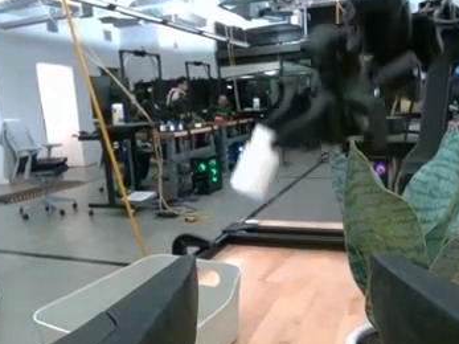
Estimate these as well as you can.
The fingertips would come level with the white cap at <255, 170> after a forward move of 346 mm.
